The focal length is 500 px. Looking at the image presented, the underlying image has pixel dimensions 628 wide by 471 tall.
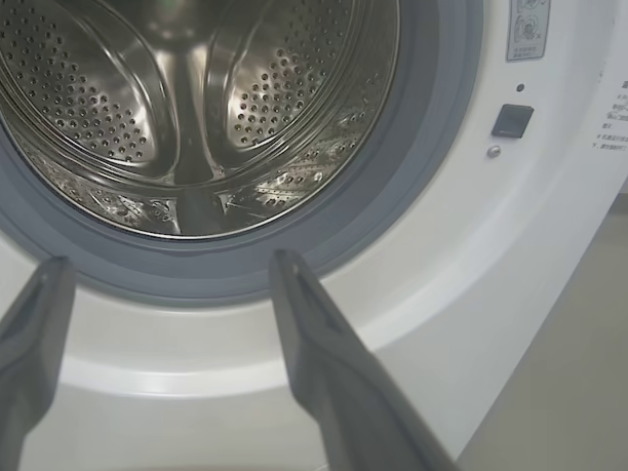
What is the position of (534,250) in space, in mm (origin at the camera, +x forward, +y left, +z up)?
(422, -159, -11)

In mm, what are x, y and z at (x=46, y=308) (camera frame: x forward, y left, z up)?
(79, 45, -13)

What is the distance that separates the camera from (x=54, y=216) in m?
0.330

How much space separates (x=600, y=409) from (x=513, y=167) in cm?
65.7

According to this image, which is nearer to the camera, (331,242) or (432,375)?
(331,242)

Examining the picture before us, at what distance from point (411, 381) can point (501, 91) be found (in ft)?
0.817

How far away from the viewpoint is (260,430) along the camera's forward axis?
1.493 ft

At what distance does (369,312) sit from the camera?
434 millimetres

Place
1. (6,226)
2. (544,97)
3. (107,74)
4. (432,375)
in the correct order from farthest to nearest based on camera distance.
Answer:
(107,74)
(432,375)
(544,97)
(6,226)

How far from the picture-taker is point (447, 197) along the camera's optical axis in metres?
0.396

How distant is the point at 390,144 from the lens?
374mm

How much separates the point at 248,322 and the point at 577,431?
639 mm

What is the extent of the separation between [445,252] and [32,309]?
1.218 feet

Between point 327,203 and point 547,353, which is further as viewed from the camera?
point 547,353

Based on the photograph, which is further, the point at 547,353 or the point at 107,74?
the point at 547,353

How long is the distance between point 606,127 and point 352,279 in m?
0.196

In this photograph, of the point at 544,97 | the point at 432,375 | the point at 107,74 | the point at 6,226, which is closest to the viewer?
the point at 6,226

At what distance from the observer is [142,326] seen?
0.380m

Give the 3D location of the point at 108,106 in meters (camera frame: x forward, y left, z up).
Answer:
(0.610, 0.263, 0.168)

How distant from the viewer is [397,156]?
1.216 feet

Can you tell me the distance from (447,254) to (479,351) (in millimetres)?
104

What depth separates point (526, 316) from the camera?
46.4 cm

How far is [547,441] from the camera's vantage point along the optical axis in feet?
2.639
